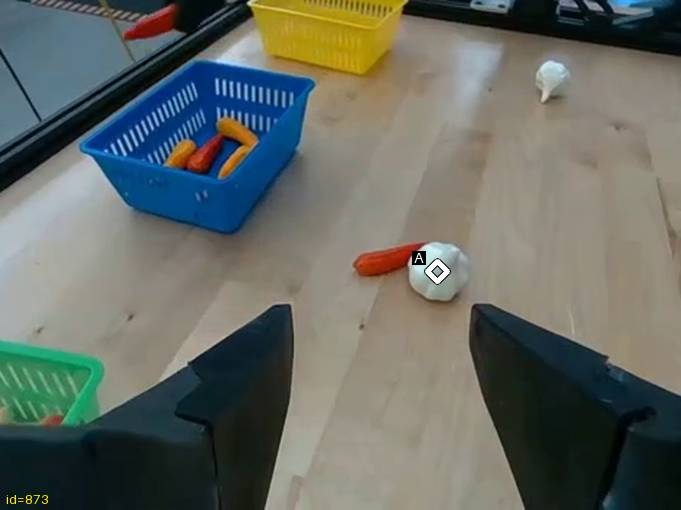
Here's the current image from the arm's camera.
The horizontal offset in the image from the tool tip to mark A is 2 inches to the right.
